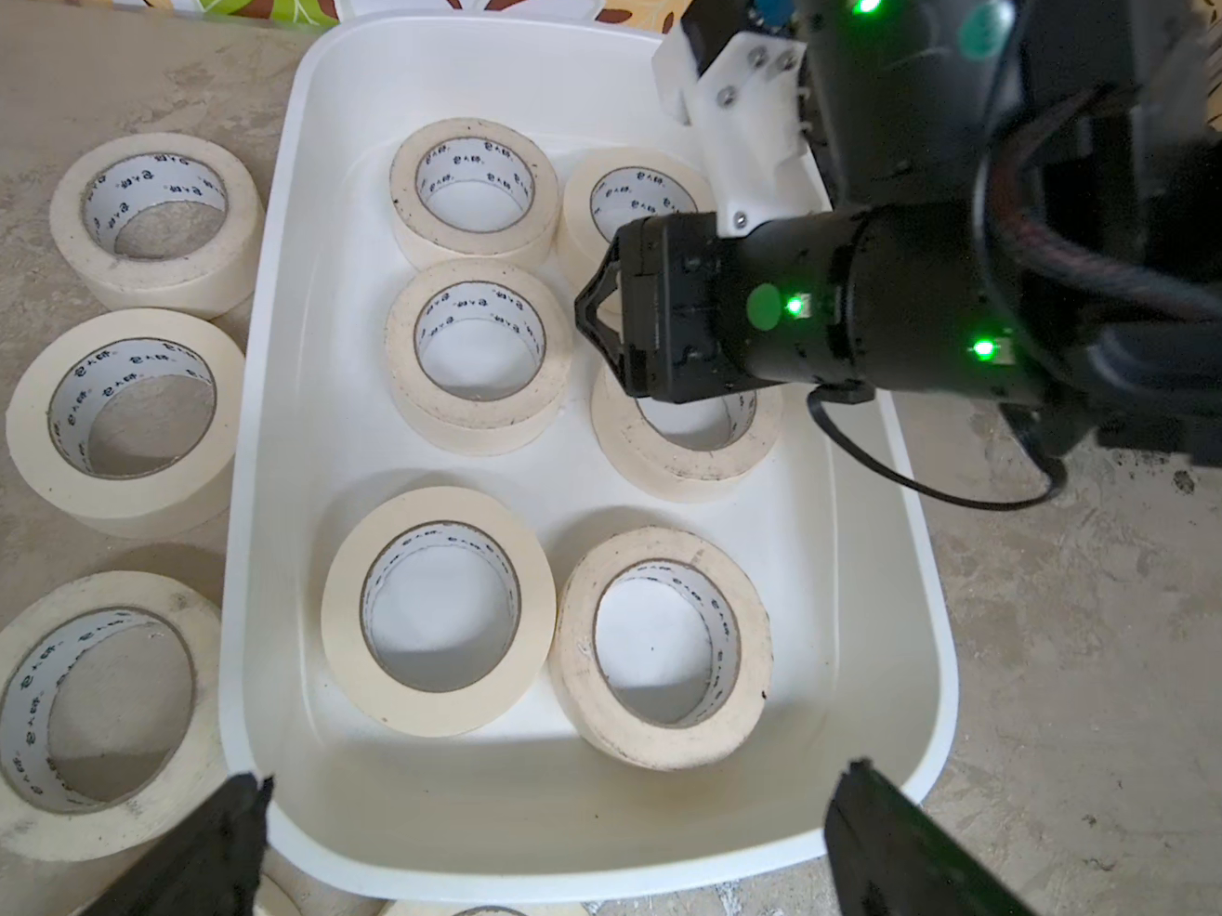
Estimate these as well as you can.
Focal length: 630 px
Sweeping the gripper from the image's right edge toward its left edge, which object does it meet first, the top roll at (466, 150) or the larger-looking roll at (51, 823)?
the top roll
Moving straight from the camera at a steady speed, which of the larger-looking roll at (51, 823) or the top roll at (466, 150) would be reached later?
the top roll
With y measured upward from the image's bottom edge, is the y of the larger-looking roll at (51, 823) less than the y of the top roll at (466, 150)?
yes
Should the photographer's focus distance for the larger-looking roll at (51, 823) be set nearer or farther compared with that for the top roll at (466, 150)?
nearer
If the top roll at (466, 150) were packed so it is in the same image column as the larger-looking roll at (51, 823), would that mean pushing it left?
yes
